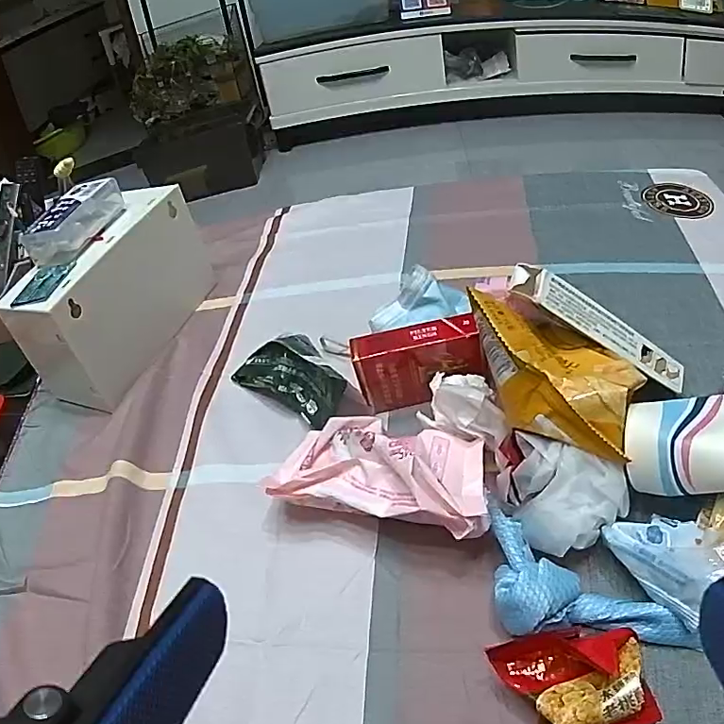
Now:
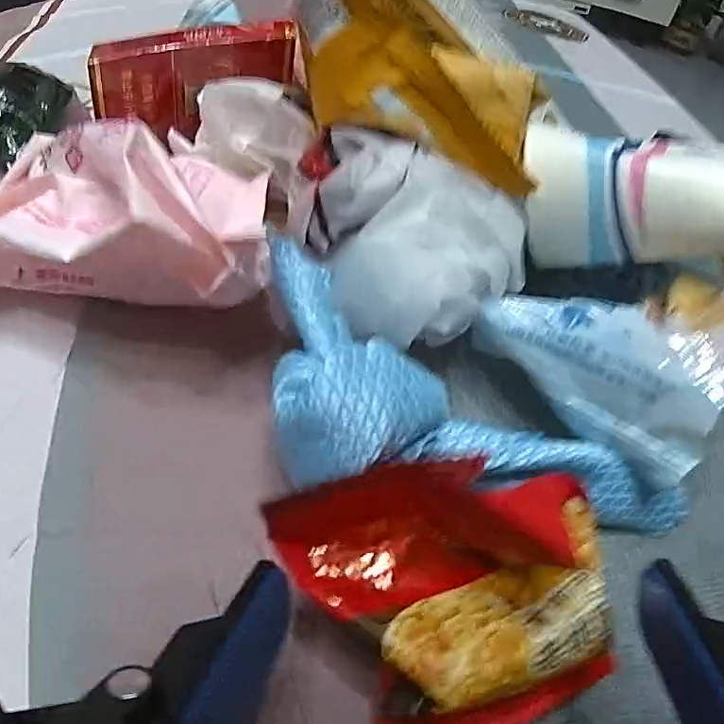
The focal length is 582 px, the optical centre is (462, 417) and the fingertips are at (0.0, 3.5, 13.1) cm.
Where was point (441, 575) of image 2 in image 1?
[566, 673]
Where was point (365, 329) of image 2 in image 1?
[540, 550]
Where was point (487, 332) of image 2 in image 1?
[605, 543]
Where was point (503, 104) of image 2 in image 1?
[609, 412]
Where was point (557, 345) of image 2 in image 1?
[638, 555]
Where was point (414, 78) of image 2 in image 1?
[556, 409]
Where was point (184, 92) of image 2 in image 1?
[417, 366]
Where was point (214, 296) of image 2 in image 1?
[463, 538]
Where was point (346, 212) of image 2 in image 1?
[528, 487]
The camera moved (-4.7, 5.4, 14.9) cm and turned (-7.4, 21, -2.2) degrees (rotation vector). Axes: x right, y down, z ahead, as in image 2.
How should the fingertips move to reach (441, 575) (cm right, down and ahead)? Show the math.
Same point in image 1: (566, 673)
Lens distortion: too large to triangulate
Depth ≈ 11.1 cm
Right of the camera = (x − centre x) × depth ÷ focal length = (441 − 462) × 11.1 ÷ 582 = -0.4 cm
Down from the camera = (y − centre y) × depth ÷ focal length = (575 − 417) × 11.1 ÷ 582 = 3.0 cm
Offset = (right, down, depth) − fingertips = (-0.4, 3.0, 11.1) − (0.0, 3.5, 13.1) = (-0.4, -0.5, -2.0) cm
Would closing now pinch that exact spot? yes
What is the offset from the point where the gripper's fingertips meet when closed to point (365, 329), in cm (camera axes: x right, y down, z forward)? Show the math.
Same point in image 1: (540, 550)
Lens distortion: small
Without the rotation = (540, 550) rotated by (7.4, -21, 2.2) degrees = (320, 473)
Parallax in y = 473 − 329 = 144 px
Pixels from centre = 473 − 417 = 56 px
Depth = (focal length × move down − pixels from centre × move ahead) ÷ parallax = (582 × 5.4 − 56 × 14.9) ÷ 144 = (3142.8 − 834.4) ÷ 144 = 2308.4 ÷ 144 = 16.0 cm
Right of the camera = (x − centre x) × depth ÷ focal length = (365 − 462) × 16.0 ÷ 582 = -2.7 cm
Down from the camera = (y − centre y) × depth ÷ focal length = (329 − 417) × 16.0 ÷ 582 = -2.4 cm
Offset = (right, down, depth) − fingertips = (-2.7, -2.4, 16.0) − (0.0, 3.5, 13.1) = (-2.7, -5.9, 2.9) cm
Would closing now pinch that exact spot? no
